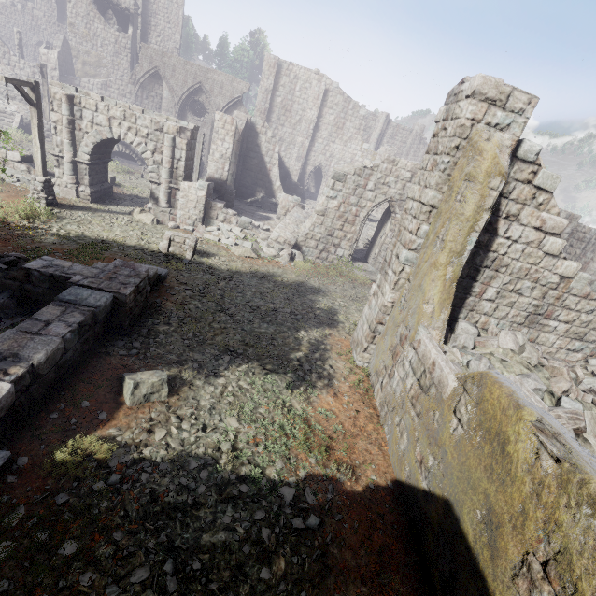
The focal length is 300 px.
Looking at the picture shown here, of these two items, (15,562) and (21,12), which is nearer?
(15,562)

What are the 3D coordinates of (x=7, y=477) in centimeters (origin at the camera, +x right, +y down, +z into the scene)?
(-394, 244, 405)

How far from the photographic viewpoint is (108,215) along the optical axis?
1488 cm

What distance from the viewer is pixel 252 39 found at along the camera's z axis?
6049cm

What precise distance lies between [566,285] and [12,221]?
60.5 ft

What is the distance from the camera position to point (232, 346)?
8.05m

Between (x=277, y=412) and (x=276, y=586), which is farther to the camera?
(x=277, y=412)

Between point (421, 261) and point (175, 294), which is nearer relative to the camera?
point (421, 261)

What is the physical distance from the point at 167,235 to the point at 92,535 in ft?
35.6

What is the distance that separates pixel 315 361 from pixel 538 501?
5686mm

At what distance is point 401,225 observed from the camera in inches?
317

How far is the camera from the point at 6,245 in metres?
9.69

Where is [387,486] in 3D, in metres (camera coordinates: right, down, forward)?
(1.64, 3.47, 5.51)

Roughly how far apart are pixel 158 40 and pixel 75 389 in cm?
5502

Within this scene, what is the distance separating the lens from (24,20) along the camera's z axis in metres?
35.0

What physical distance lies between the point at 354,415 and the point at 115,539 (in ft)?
15.8

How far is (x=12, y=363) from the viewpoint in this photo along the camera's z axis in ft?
15.0

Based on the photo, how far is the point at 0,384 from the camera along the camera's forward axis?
418cm

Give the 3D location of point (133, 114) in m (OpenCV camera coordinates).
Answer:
(-7.73, -8.61, 14.01)

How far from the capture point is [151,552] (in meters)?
3.77

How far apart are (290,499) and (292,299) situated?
7.67 m

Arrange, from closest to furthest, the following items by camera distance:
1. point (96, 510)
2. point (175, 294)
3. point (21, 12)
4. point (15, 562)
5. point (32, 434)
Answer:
point (15, 562), point (96, 510), point (32, 434), point (175, 294), point (21, 12)

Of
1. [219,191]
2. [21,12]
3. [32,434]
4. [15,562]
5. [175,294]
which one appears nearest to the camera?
[15,562]
